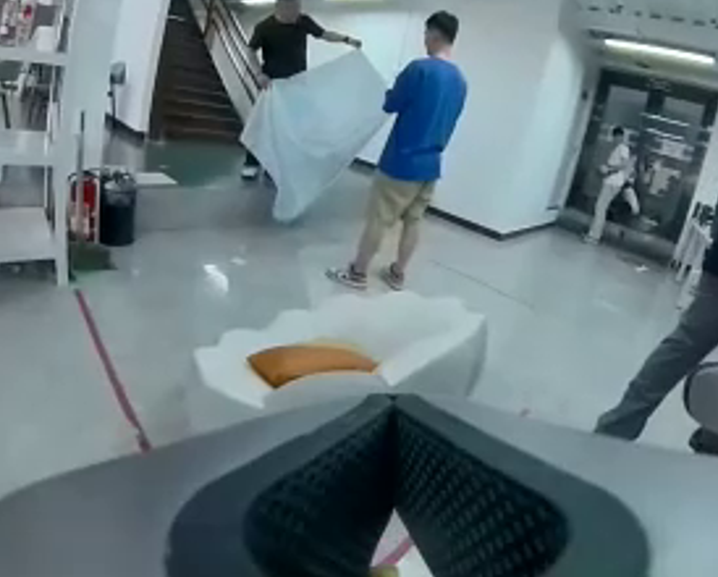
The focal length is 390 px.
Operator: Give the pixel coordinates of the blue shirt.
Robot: column 420, row 119
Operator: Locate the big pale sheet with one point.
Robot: column 310, row 145
